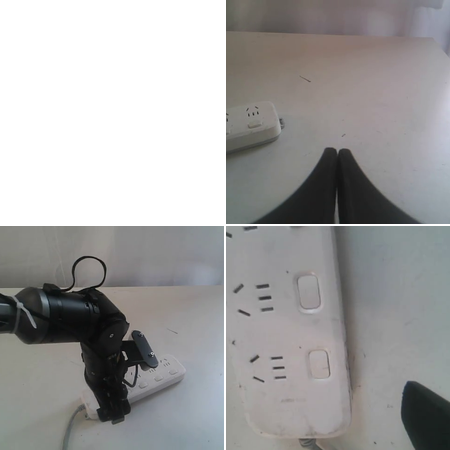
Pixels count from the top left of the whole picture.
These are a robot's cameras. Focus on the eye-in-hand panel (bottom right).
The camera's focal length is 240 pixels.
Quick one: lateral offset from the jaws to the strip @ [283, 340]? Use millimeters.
15 mm left
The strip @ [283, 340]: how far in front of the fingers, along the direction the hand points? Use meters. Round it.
0.03 m
